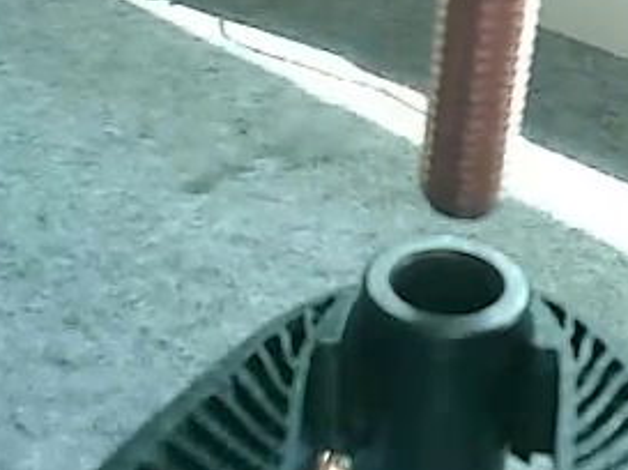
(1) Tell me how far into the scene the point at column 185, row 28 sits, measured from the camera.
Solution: ~51.4 centimeters.
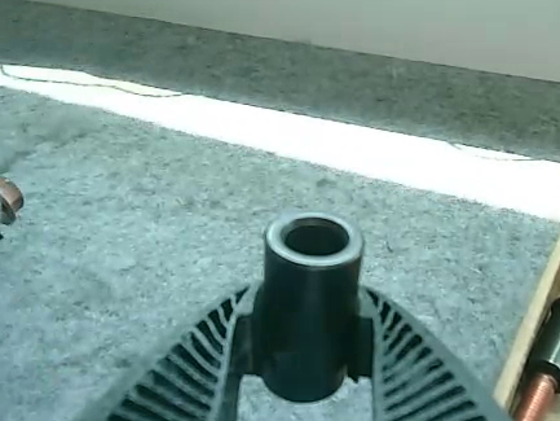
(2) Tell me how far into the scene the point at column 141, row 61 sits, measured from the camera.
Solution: ~47.5 centimeters.
